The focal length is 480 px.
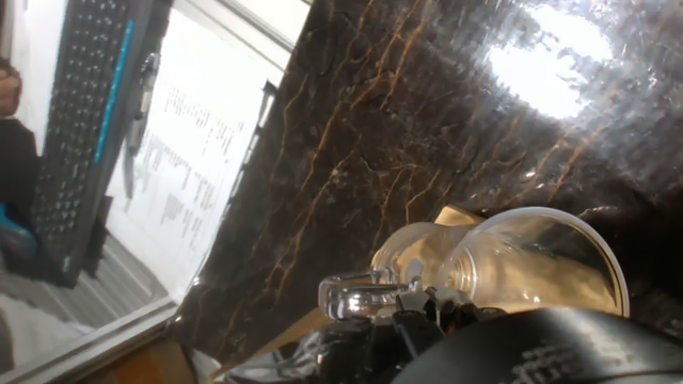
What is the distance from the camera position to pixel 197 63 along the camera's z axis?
0.50 meters

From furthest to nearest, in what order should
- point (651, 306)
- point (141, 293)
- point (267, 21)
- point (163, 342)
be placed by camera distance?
1. point (141, 293)
2. point (163, 342)
3. point (267, 21)
4. point (651, 306)

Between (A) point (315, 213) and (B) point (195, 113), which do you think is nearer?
(A) point (315, 213)

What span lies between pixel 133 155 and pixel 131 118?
4.9cm

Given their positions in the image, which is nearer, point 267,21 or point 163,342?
point 267,21

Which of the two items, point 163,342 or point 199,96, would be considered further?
point 163,342

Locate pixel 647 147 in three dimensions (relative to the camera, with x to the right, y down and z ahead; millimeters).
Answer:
(191, -30, 310)

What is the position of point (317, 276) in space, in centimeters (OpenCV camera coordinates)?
(-3.1, 8.1, 47.8)

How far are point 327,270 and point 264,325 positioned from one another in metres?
0.12

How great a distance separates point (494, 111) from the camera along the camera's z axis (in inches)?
13.94

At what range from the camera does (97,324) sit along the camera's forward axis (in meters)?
0.72

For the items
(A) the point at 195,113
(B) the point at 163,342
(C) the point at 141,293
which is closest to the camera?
(A) the point at 195,113

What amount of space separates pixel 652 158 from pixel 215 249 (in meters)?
0.43

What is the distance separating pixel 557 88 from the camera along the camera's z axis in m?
0.33

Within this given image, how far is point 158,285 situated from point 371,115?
381mm

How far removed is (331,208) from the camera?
450 millimetres

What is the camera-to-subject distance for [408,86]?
1.261ft

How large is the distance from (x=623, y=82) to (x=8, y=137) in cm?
79.8

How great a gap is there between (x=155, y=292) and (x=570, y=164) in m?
0.52

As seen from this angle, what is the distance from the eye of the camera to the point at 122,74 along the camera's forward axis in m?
0.52

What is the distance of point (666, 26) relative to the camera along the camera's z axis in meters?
0.29

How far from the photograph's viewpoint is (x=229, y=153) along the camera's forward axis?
50.2cm

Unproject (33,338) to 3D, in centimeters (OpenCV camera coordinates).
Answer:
(-54.5, 24.8, 83.6)
